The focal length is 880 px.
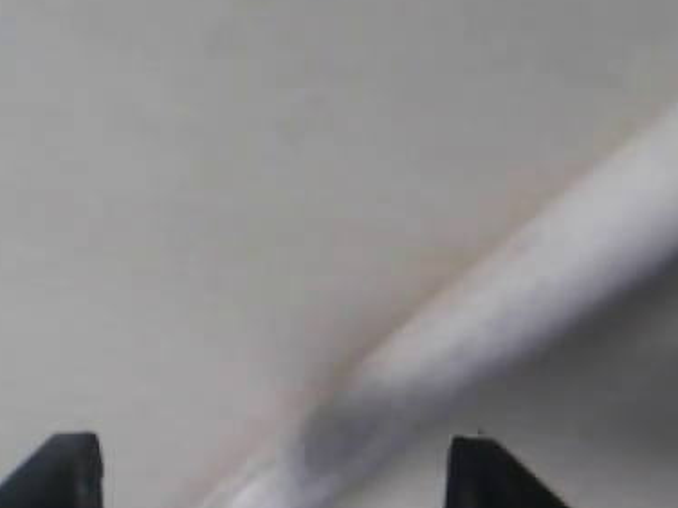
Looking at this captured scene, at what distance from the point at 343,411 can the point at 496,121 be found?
5.1 centimetres

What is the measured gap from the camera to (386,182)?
116mm

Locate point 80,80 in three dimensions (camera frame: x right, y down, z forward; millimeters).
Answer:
(-33, -22, 113)

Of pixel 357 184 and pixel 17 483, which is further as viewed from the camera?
pixel 357 184

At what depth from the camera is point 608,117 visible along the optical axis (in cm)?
10.7

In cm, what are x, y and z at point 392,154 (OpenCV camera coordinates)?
(0.7, -1.3, 11.3)

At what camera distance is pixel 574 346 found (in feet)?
0.42

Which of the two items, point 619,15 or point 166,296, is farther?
point 166,296

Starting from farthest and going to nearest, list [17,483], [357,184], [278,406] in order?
[278,406] > [357,184] > [17,483]

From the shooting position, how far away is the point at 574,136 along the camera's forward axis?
109 millimetres

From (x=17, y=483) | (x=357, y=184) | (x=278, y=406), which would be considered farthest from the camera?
(x=278, y=406)

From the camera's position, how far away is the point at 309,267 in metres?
0.13

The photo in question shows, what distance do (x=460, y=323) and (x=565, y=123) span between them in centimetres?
3.1

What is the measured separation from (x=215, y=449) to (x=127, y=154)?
0.196 feet

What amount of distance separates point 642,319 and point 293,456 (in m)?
0.06

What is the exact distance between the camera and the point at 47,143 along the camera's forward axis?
0.391ft

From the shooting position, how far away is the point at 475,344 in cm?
12.6

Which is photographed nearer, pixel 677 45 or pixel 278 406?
pixel 677 45

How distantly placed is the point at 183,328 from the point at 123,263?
0.047 ft

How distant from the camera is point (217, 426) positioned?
15.0 cm

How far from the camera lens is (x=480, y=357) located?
0.13 m

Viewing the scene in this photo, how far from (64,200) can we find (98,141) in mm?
12

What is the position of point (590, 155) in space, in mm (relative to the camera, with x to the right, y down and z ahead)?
(30, -12, 110)
